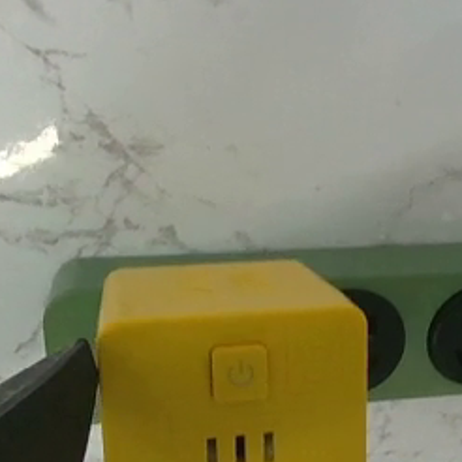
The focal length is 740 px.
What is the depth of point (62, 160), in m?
0.227
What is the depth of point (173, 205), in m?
0.239
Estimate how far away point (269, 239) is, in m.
0.249
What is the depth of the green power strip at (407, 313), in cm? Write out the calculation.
Actual span: about 5.0 cm
Edges: (405, 247), (411, 397)
Span in the image = sqrt((411 - 405)^2 + (397 - 247)^2) = 150 px
Distance = focal length * actual span / span in the image = 740 * 5.0 / 150 = 24.7 cm
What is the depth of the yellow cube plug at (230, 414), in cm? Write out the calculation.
Actual span: about 5.8 cm
Edges: (102, 422), (364, 406)
Span in the image = sqrt((364 - 102)^2 + (422 - 406)^2) = 262 px
Distance = focal length * actual span / span in the image = 740 * 5.8 / 262 = 16.4 cm
